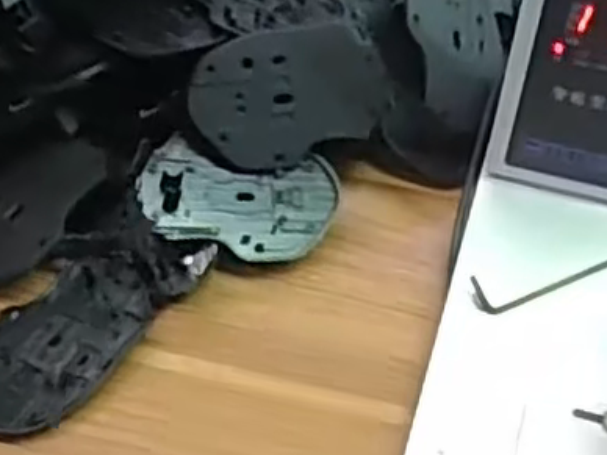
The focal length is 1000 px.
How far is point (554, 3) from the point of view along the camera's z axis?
49.9 centimetres

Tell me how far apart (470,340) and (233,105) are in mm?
183

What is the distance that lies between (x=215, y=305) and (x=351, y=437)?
11.1 cm

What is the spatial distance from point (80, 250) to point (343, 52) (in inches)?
7.32

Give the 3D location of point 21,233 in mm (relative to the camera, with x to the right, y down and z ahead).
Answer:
(-159, 4, 558)

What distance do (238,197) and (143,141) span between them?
0.06 metres

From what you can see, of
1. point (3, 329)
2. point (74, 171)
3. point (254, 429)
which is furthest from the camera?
point (74, 171)

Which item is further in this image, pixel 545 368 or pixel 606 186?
pixel 606 186

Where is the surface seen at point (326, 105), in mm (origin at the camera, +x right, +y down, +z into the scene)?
(13, -70, 573)

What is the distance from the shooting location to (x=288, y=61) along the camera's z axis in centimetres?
56.4

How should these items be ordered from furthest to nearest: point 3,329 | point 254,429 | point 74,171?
point 74,171
point 3,329
point 254,429

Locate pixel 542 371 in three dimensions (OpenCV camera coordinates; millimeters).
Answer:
(116, 70, 483)

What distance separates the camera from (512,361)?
1.600ft

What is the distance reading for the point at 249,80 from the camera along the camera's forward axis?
1.827ft

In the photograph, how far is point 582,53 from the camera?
1.681 feet

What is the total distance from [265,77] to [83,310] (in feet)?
0.53

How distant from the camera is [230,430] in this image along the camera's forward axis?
45.8cm

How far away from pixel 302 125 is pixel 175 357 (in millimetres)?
151

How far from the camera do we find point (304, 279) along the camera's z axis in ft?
1.85

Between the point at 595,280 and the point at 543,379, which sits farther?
the point at 595,280

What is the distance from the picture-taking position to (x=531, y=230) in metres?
0.59

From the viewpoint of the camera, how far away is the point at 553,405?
0.47m

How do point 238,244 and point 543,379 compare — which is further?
point 238,244
